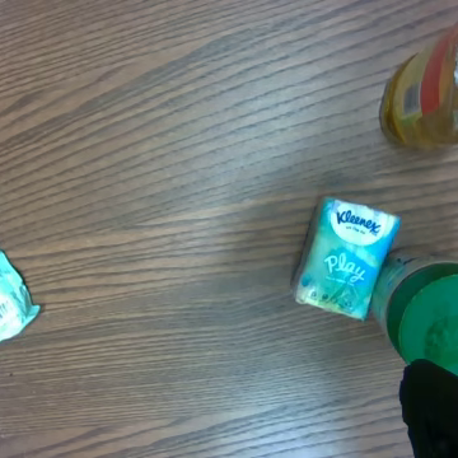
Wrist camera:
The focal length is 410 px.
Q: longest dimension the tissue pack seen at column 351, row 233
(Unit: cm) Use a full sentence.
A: Lengthwise, the tissue pack seen at column 351, row 233 comes in at around 7.3cm.
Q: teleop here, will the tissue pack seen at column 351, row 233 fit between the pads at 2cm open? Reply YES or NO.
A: NO
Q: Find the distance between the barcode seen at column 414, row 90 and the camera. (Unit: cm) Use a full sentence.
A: From the viewpoint of this photo, the barcode seen at column 414, row 90 is 22.0cm away.
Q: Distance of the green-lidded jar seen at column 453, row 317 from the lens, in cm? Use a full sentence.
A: The distance from the camera to the green-lidded jar seen at column 453, row 317 is 21.4cm.
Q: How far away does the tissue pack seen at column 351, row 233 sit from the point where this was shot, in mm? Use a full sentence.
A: In camera coordinates, the tissue pack seen at column 351, row 233 has a depth of 266mm.
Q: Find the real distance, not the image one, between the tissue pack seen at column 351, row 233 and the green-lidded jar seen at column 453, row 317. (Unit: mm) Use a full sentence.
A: The real-world distance between the tissue pack seen at column 351, row 233 and the green-lidded jar seen at column 453, row 317 is approximately 76mm.
